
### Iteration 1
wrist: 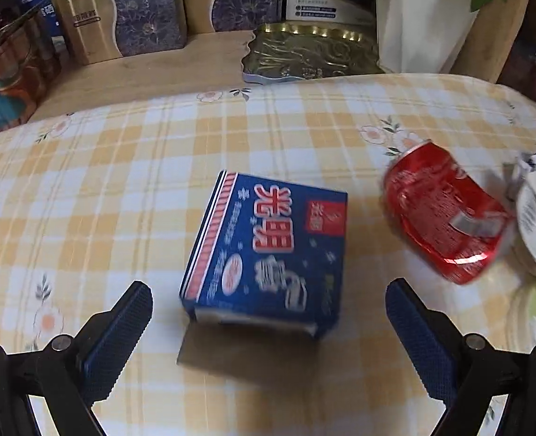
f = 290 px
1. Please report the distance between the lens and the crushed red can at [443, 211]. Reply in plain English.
Around 17.1 cm.
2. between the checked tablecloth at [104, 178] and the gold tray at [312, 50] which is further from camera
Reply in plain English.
The gold tray, by depth.

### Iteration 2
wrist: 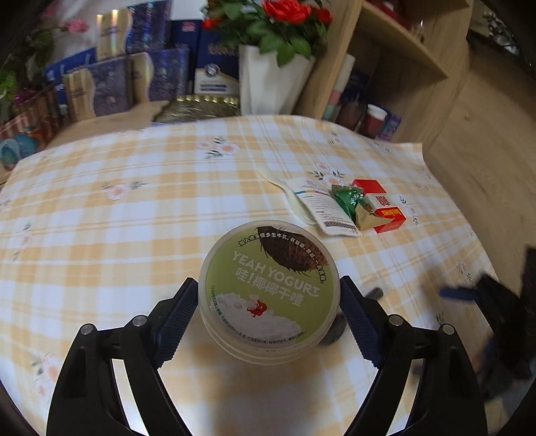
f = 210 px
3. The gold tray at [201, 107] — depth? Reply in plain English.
I'd say 47.2 cm.
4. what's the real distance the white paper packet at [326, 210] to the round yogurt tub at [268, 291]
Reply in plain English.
About 15.5 cm apart.
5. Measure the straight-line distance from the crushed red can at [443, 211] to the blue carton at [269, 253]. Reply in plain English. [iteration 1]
Roughly 12.2 cm in a straight line.
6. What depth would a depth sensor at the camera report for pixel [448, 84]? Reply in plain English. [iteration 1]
Depth: 31.7 cm.
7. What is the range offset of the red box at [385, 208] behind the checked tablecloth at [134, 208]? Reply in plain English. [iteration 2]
That's about 6.4 cm.
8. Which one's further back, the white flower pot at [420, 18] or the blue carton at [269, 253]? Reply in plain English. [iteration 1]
The white flower pot is the farther one.
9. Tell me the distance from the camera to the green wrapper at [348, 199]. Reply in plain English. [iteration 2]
About 25.8 cm.
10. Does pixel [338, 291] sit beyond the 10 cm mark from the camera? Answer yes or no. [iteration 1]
yes
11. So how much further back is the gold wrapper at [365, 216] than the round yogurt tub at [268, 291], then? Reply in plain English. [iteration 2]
12.1 cm.
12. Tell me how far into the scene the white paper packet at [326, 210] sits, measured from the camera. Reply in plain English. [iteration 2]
23.3 cm or so.
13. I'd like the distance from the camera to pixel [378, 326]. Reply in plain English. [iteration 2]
I'd say 6.8 cm.
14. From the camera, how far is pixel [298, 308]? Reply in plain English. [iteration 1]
Its depth is about 13.6 cm.
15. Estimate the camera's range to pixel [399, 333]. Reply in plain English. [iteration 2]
6.0 cm or so.
